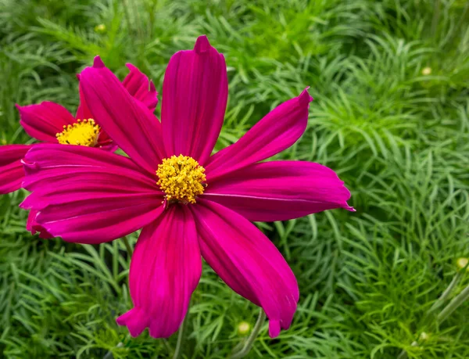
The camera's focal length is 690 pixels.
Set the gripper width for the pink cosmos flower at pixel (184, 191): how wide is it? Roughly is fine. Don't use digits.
three inches
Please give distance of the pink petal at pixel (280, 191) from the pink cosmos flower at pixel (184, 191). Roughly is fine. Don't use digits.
one inch
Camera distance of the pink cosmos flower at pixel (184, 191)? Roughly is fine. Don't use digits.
seven inches
